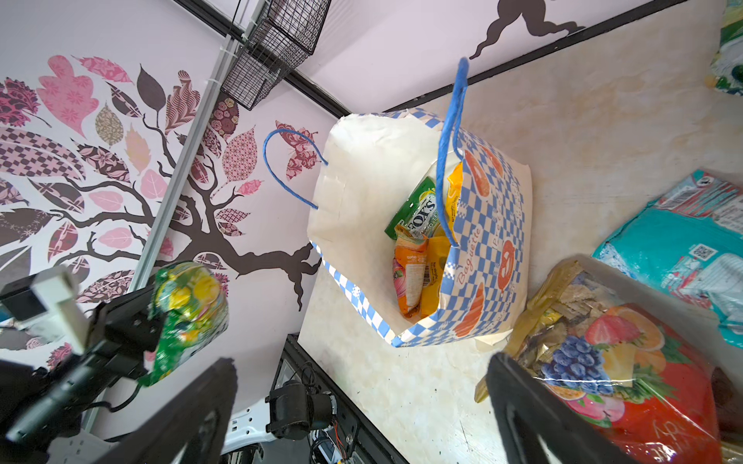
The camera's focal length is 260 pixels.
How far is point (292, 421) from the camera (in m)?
0.489
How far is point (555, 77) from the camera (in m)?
0.450
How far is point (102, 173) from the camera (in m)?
0.568
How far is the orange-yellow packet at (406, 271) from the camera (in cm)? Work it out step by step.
Physical span: about 5.3 cm
Edge pixels: (392, 270), (424, 273)
Span in pixels = sqrt((424 - 392)^2 + (273 - 270)^2) = 32 px
Distance = focal length * physical span / span in pixels = 260 * 5.3 / 32 = 43.1 cm
